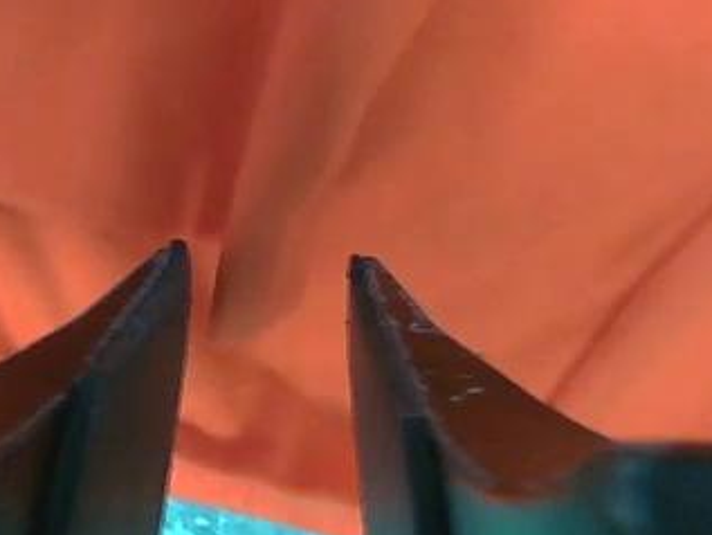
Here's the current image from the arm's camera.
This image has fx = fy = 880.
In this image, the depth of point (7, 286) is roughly 17 cm.
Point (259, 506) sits 20 cm from the camera.
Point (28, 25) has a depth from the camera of 14 cm.
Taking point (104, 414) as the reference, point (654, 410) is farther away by 13 cm.
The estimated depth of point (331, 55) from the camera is 15 cm.
